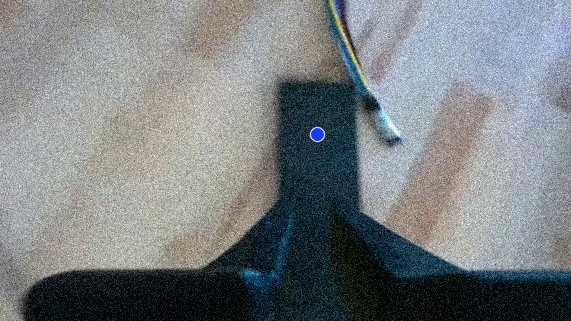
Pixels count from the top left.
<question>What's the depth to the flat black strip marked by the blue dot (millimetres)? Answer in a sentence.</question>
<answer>The camera sees the flat black strip marked by the blue dot at a depth of 174 mm.</answer>
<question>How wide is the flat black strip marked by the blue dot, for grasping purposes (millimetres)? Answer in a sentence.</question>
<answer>The true width of the flat black strip marked by the blue dot is 47 mm.</answer>
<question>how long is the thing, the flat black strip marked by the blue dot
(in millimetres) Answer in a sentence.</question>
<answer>The longest measurement of the flat black strip marked by the blue dot is around 69 mm.</answer>
